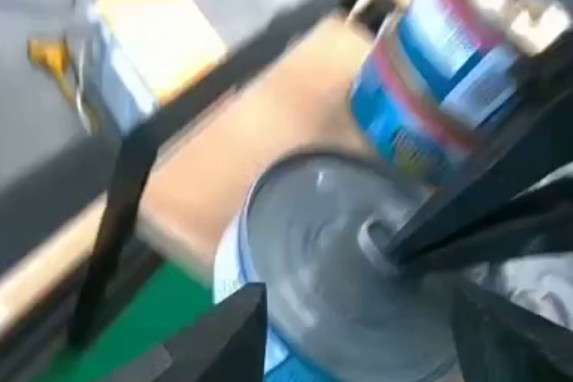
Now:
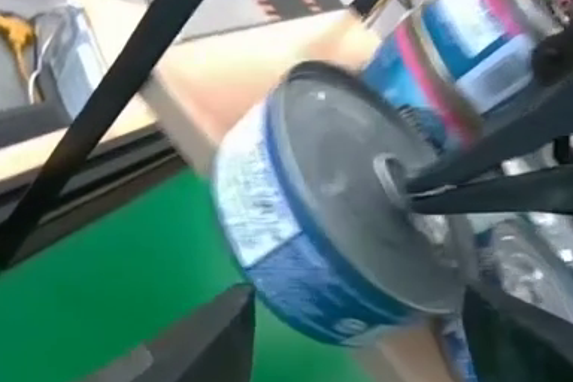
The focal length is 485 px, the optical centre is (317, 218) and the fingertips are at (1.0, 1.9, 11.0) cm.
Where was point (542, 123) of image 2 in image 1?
[507, 174]
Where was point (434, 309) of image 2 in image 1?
[431, 369]
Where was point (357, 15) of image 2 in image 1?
[344, 16]
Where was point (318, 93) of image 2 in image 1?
[288, 185]
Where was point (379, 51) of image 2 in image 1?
[363, 74]
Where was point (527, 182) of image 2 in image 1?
[506, 233]
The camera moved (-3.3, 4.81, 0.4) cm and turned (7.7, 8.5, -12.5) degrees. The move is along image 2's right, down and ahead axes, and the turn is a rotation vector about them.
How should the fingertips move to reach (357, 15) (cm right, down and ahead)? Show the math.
Same point in image 1: (344, 16)
Lens distortion: small
Without the rotation = (344, 16) rotated by (-7.7, -8.5, 12.5) degrees = (307, 91)
Disparity in y = 91 - 15 = 76 px
Pixels from centre = 91 - 218 = -127 px
Depth = (focal length · move down - pixels from centre · move ahead) / disparity = (485 · 4.81 - (-127) · 0.4) / 76 = (2332.85 - (-50.8)) / 76 = 2383.65 / 76 = 31.4 cm
Right of the camera = (x - centre x) · depth / focal length = (357 - 317) · 31.4 / 485 = 2.6 cm
Down from the camera = (y - centre y) · depth / focal length = (15 - 218) · 31.4 / 485 = -13.1 cm
From the fingertips = (right, down, depth) - fingertips = (2.6, -13.1, 31.4) - (1.0, 1.9, 11.0) = (1.6, -15.0, 20.4) cm
Between the fingers? no
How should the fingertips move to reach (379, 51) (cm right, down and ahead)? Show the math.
Same point in image 1: (363, 74)
Lens distortion: small
Without the rotation = (363, 74) rotated by (-7.7, -8.5, 12.5) degrees = (313, 148)
Disparity in y = 148 - 51 = 97 px
Pixels from centre = 148 - 218 = -70 px
Depth = (focal length · move down - pixels from centre · move ahead) / disparity = (485 · 4.81 - (-70) · 0.4) / 97 = (2332.85 - (-28)) / 97 = 2360.85 / 97 = 24.3 cm
Right of the camera = (x - centre x) · depth / focal length = (379 - 317) · 24.3 / 485 = 3.1 cm
Down from the camera = (y - centre y) · depth / focal length = (51 - 218) · 24.3 / 485 = -8.4 cm
From the fingertips = (right, down, depth) - fingertips = (3.1, -8.4, 24.3) - (1.0, 1.9, 11.0) = (2.1, -10.3, 13.3) cm
Between the fingers? no
